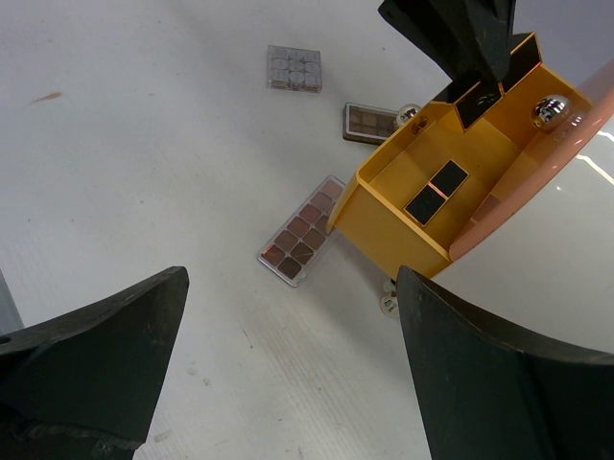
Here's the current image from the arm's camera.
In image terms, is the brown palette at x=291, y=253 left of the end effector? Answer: Yes
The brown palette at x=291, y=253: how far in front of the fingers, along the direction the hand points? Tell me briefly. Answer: Close to 15 centimetres.
